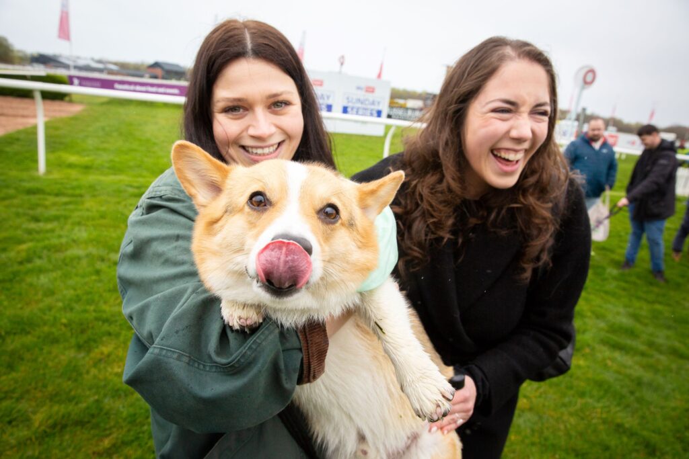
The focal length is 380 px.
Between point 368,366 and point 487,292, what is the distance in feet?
3.05

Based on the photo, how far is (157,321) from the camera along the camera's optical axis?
1375 mm

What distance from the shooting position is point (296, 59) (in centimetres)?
248

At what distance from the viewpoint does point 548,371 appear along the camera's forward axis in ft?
9.14

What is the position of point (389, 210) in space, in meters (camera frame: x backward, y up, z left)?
(-2.34, 0.12, -0.28)

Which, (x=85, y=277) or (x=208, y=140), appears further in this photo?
(x=85, y=277)

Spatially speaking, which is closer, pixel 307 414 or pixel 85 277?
pixel 307 414

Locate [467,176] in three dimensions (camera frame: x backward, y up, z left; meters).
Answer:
(-2.59, 0.37, -0.84)

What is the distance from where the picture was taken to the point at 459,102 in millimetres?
2492

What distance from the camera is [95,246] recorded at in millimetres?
6105

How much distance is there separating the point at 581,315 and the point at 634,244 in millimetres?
3615

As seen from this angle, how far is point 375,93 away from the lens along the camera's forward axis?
24.4 meters

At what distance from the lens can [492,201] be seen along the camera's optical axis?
2.54 meters

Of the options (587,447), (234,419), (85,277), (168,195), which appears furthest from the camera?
(85,277)

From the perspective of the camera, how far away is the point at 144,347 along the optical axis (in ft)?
4.96

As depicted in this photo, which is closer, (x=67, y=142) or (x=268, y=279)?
(x=268, y=279)

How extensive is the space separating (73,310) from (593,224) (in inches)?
364

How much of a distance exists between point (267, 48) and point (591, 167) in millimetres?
8237

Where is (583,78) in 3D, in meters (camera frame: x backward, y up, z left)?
(-11.50, 4.61, -7.29)

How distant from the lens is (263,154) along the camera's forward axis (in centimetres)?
234

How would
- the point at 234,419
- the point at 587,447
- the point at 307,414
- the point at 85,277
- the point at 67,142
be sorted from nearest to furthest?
the point at 234,419
the point at 307,414
the point at 587,447
the point at 85,277
the point at 67,142

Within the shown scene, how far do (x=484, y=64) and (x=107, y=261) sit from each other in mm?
5846

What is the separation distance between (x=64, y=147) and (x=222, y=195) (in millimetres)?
12668
